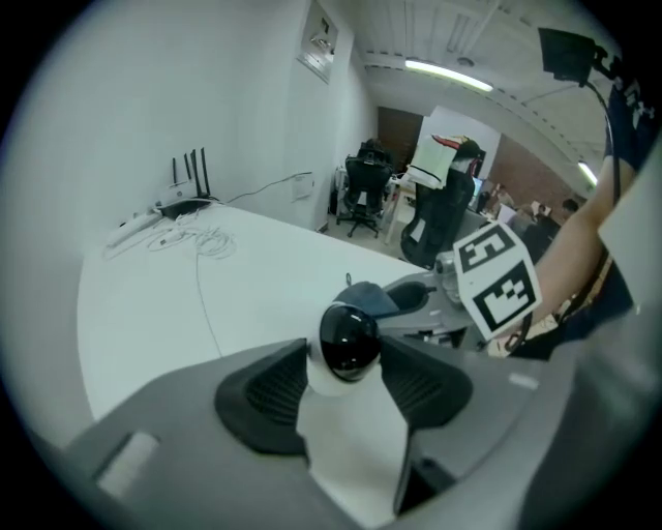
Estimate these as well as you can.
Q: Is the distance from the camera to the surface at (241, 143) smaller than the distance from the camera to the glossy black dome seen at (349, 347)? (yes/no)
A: No
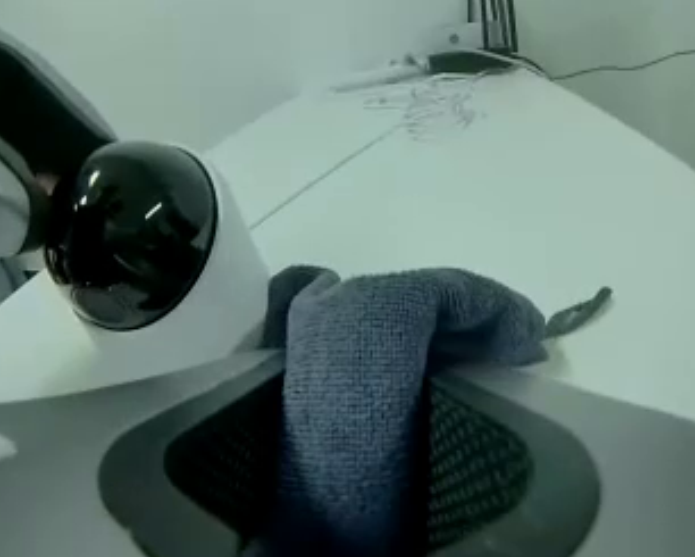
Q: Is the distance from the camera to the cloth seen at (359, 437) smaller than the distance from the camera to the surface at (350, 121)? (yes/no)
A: Yes
